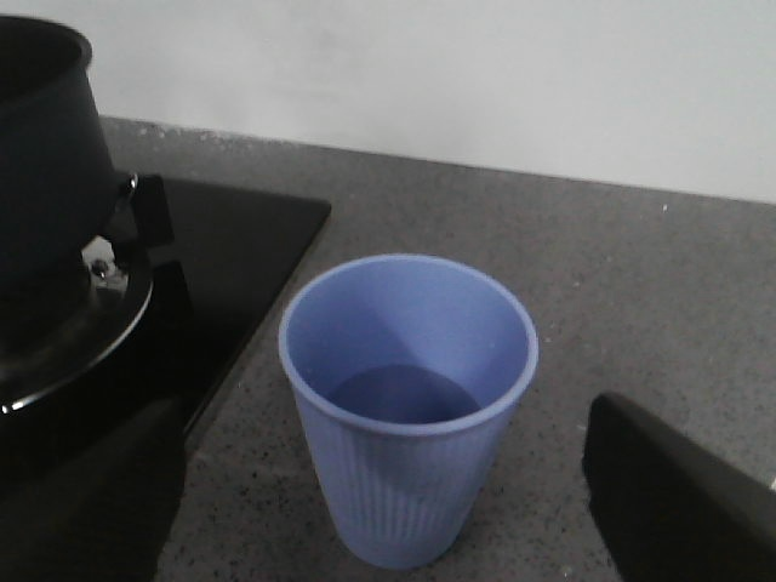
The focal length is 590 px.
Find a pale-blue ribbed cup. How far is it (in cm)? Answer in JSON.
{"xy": [405, 412], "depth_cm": 24.8}
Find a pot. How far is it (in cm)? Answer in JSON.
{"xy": [44, 159], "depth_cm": 25.0}
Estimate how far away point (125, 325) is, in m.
0.33
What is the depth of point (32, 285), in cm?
28.2
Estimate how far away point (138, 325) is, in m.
0.33
